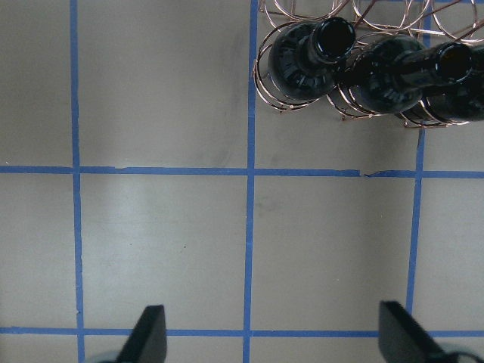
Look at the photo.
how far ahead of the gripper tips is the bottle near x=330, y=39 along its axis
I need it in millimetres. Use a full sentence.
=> Only counting the approach direction, the bottle near x=330, y=39 is forward of the fingertip plane by 83 millimetres.
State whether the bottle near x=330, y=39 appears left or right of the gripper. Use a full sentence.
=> Relative to the end effector, the bottle near x=330, y=39 falls on the right.
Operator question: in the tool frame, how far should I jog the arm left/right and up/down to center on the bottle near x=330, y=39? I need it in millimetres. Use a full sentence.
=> Aligning the claw with the bottle near x=330, y=39 in the gripper's own frame takes 45 millimetres to the right and 145 millimetres up.
